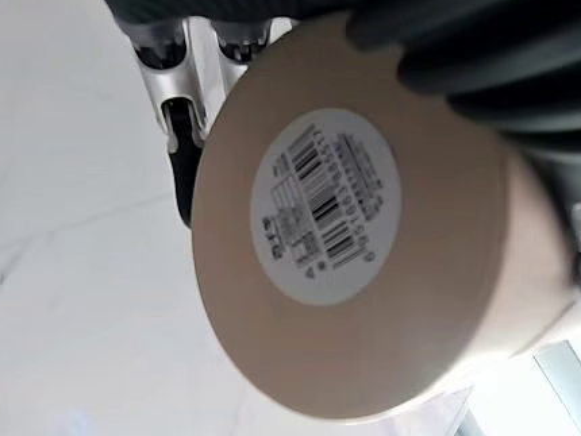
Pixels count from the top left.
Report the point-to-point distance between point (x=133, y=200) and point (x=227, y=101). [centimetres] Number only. 66.8
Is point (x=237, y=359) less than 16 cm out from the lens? Yes
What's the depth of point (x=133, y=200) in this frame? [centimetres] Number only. 72.2
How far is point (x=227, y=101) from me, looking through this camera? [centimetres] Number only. 10.2
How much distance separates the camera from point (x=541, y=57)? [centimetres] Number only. 5.0
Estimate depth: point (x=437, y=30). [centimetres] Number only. 5.5
